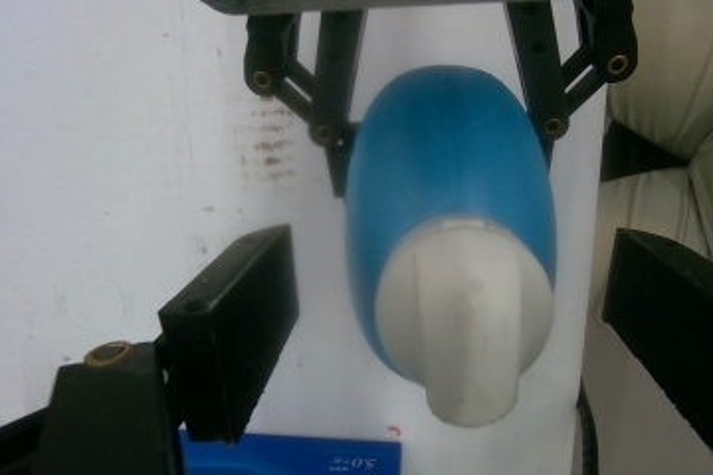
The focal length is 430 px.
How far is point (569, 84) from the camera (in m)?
0.125
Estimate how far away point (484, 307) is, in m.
0.072
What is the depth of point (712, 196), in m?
0.421
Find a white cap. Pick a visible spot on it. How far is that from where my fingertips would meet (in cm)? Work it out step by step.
Where the fingertips would meet: at (444, 266), depth ≈ 11.4 cm
White cap: at (464, 295), depth ≈ 7.3 cm
Forward = object depth - fingertip depth = 7.3 - 11.4 = -4.1 cm
Right of the fingertips ≈ 0.0 cm
Down from the fingertips ≈ 0.2 cm
Straight-line distance = sqrt(forward^2 + right^2 + down^2) = sqrt((-4.1)^2 + 0.0^2 + 0.2^2) = 4.1 cm
